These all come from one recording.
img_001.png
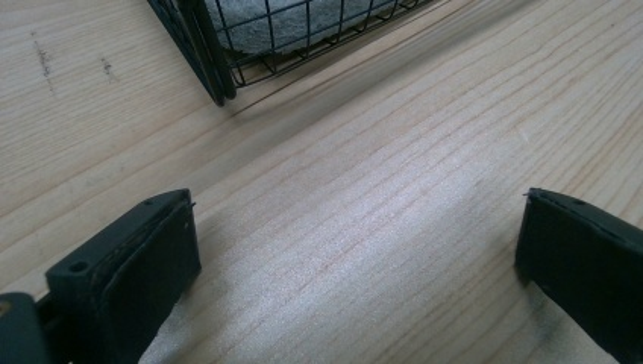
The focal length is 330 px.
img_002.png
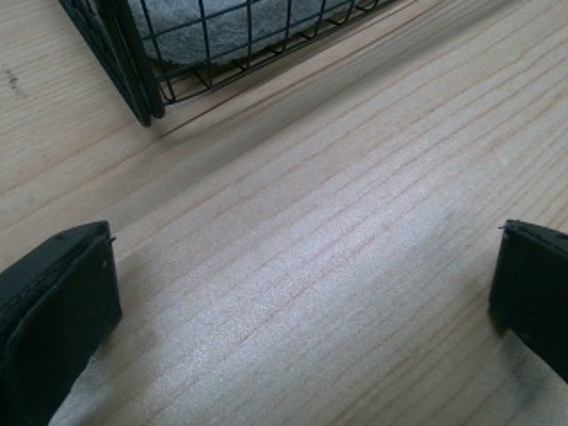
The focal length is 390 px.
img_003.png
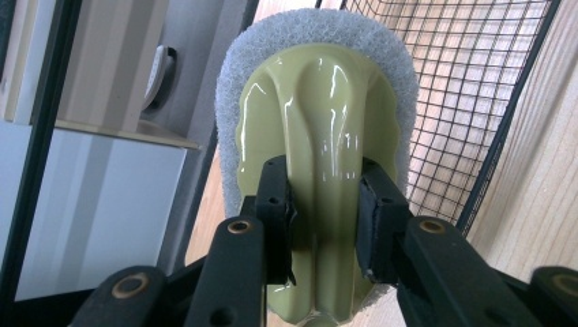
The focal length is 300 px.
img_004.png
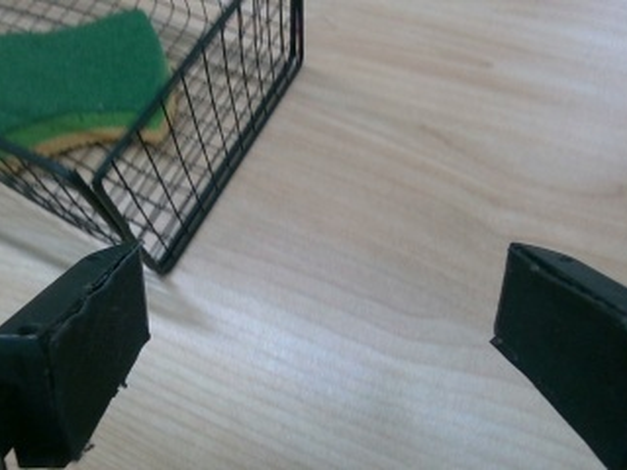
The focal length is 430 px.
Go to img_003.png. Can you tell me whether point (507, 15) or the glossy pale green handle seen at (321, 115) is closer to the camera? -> The glossy pale green handle seen at (321, 115).
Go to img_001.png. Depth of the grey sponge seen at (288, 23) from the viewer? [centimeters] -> Around 11.5 centimeters.
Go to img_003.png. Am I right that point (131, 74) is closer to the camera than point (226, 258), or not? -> Nope
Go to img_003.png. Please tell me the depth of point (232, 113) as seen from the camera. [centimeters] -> Depth: 11.0 centimeters.
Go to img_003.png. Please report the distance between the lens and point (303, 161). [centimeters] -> It's roughly 8.8 centimeters from the lens.
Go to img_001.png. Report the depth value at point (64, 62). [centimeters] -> That's 13.6 centimeters.
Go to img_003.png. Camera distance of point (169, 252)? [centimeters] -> 155.7 centimeters or so.
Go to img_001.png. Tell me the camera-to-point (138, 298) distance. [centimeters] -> Estimated at 6.2 centimeters.
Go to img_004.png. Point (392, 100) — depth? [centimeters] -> Depth: 23.2 centimeters.
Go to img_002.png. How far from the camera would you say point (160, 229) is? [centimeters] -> Maybe 10.6 centimeters.
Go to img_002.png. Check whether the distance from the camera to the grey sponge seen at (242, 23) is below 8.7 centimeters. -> Nope
